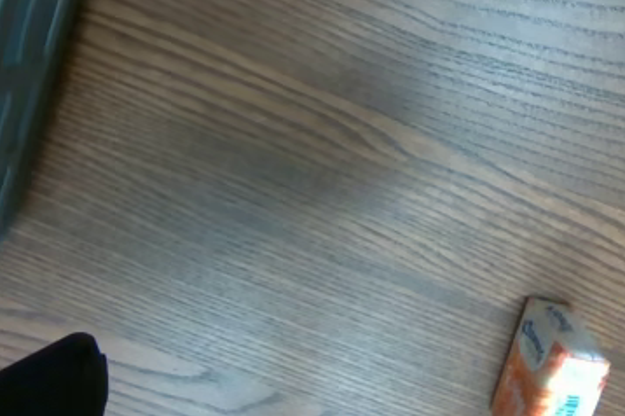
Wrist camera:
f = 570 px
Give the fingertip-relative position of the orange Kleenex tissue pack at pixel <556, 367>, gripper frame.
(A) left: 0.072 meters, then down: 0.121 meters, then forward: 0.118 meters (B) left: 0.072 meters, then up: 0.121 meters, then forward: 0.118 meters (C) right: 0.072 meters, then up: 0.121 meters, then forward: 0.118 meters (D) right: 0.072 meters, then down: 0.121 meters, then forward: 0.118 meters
(D)
